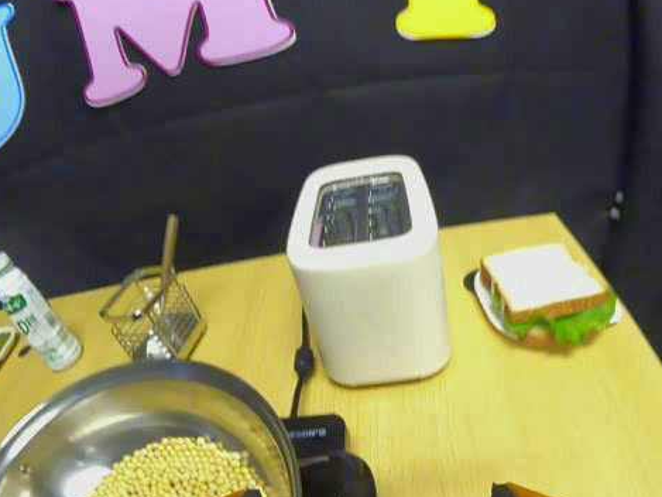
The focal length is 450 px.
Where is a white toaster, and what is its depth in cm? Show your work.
Pixel: (369, 268)
Endpoints: (295, 280), (443, 263)
Size in the image = sqrt((443 - 295)**2 + (280 - 263)**2) = 149 px
Real size ~ 11.6 cm
Distance from the camera = focal length * real size / size in the image = 450 * 11.6 / 149 = 35.0 cm
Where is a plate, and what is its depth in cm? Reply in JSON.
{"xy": [487, 305], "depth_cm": 47.3}
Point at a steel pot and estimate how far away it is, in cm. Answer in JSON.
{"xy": [86, 459], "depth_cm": 30.5}
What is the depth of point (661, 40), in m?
0.55
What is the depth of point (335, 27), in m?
0.60
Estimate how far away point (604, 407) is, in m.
0.35
